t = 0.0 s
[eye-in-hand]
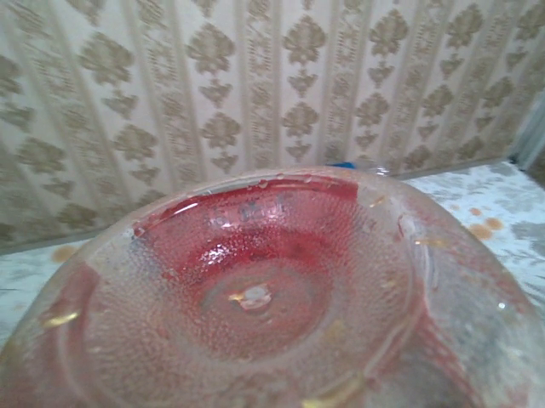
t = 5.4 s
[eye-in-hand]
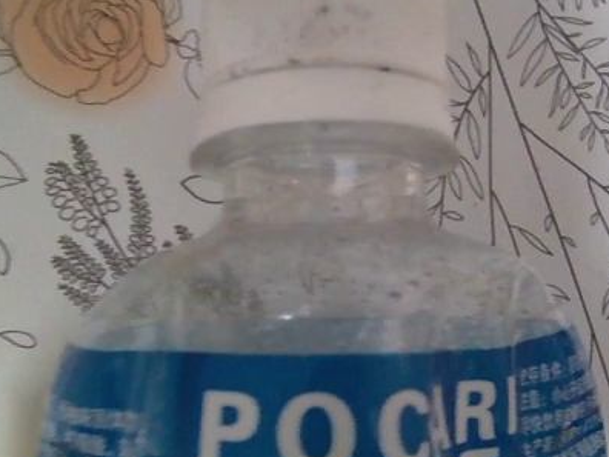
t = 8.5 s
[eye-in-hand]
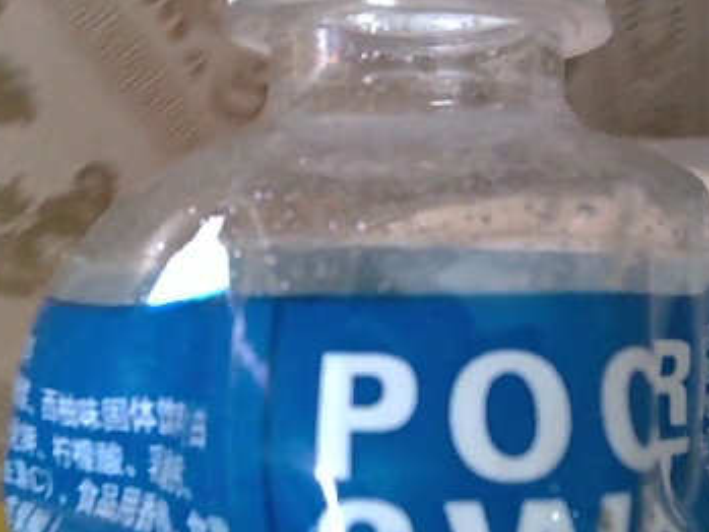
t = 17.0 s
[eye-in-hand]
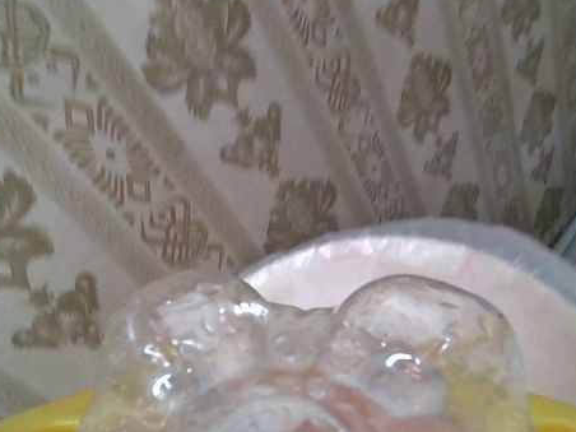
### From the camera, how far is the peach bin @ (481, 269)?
around 0.260 m

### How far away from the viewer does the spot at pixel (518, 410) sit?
around 0.070 m

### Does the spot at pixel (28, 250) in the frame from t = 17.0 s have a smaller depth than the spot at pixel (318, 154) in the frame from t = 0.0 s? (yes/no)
yes

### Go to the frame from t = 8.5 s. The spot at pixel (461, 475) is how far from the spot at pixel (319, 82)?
around 0.042 m

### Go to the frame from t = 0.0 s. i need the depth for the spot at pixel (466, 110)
around 0.678 m

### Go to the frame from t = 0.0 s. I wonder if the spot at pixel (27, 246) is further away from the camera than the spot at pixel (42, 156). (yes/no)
yes

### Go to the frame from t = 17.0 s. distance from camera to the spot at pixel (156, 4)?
around 0.233 m

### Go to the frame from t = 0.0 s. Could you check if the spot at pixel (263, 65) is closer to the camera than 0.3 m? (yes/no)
no

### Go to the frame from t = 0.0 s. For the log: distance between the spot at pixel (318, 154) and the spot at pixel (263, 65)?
around 0.214 m

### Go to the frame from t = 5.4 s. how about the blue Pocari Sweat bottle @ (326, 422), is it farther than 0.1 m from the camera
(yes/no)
no

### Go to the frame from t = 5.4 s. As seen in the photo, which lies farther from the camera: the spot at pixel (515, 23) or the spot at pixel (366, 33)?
the spot at pixel (515, 23)

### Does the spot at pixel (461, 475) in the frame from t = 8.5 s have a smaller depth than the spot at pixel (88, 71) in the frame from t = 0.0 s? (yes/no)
yes

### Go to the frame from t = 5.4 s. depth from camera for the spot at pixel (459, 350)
around 0.064 m

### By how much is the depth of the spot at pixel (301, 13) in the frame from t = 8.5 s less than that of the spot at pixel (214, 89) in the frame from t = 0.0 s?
0.434 m

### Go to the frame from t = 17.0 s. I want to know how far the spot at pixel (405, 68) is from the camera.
around 0.355 m

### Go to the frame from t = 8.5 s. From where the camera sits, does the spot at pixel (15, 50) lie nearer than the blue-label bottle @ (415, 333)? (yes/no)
no

